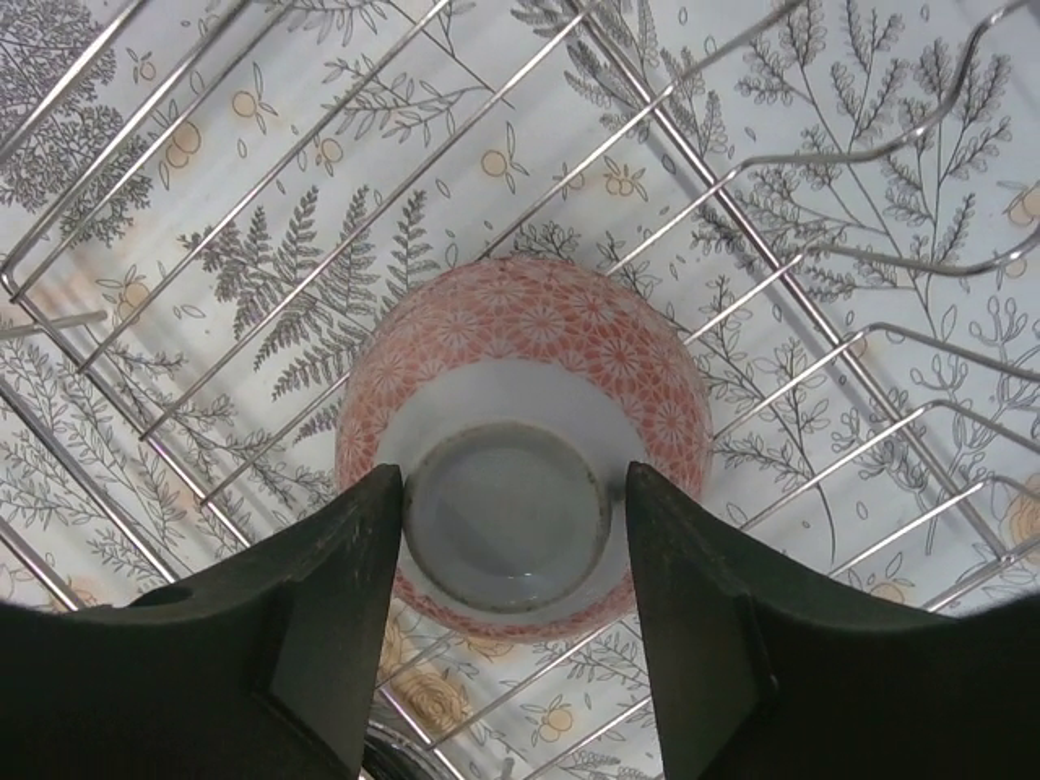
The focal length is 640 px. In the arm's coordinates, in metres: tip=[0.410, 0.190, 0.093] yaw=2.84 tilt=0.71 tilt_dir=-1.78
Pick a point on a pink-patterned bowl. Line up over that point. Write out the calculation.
Pink-patterned bowl: at (514, 385)
Going straight down, the gripper lands at: (514, 479)
Gap right in the picture ≈ 0.000 m
Gap up in the picture ≈ 0.022 m
Picture right, in the arm's axes = (cos(yaw), sin(yaw)) = (cos(2.84), sin(2.84)) = (-0.955, 0.297)
Picture up, in the arm's axes = (-sin(yaw), cos(yaw)) = (-0.297, -0.955)
Move = gap right × picture right + gap up × picture up = 0.000 × (-0.955, 0.297) + 0.022 × (-0.297, -0.955) = (-0.007, -0.021) m
Target = tip + move = (0.410, 0.190) + (-0.007, -0.021) = (0.403, 0.169) m
Distance to move = √((-0.007)² + (-0.021)²) = 0.022 m
Lined up before the move (within 0.02 m)? 0.022 ≥ 0.02, so no
